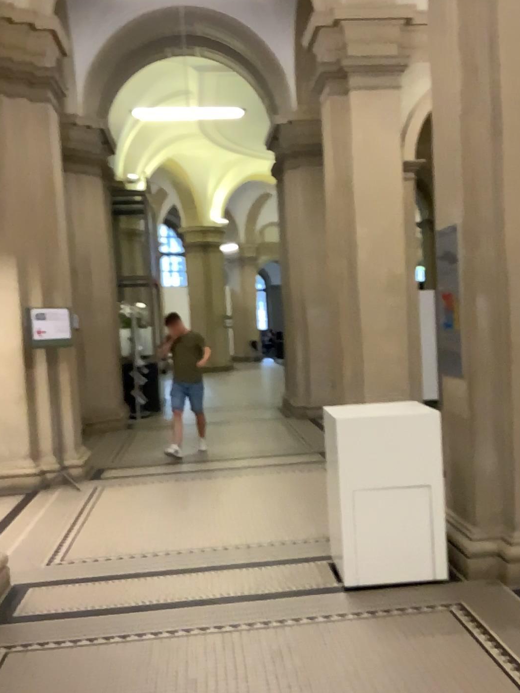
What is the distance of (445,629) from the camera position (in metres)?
3.82

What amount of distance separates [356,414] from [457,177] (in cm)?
159

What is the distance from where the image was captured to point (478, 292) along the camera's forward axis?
4.59 metres

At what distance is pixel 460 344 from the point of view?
4.70 meters

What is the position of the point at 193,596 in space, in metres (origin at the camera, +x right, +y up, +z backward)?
(-0.37, -1.41, -4.46)

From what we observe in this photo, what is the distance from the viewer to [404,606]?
4.16 m

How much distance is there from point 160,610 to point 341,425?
55.8 inches

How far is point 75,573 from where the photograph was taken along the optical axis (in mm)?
4680

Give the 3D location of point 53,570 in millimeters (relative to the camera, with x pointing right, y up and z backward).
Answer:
(-1222, -1324, -4721)

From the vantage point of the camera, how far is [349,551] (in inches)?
176

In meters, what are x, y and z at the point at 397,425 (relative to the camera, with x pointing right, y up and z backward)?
(0.78, -0.45, -4.46)

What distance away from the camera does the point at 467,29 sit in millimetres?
4613

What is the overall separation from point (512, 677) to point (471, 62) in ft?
10.8

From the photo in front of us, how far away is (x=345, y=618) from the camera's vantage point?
406cm

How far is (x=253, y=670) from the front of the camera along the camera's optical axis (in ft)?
11.5
